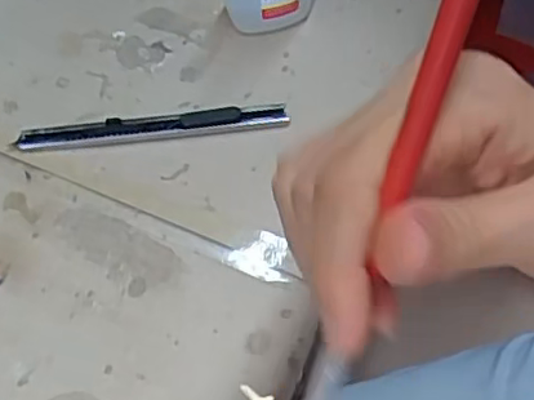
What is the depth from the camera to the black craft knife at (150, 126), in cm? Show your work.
Edge pixels: (14, 140), (288, 114)
Physical size parallel to the image plane ≈ 12.8 cm
Apparent size = sqrt((288 - 14)^2 + (140 - 114)^2) = 275 px
Focal length ≈ 730 px
Distance = focal length * physical size / apparent size = 730 * 12.8 / 275 = 34.0 cm
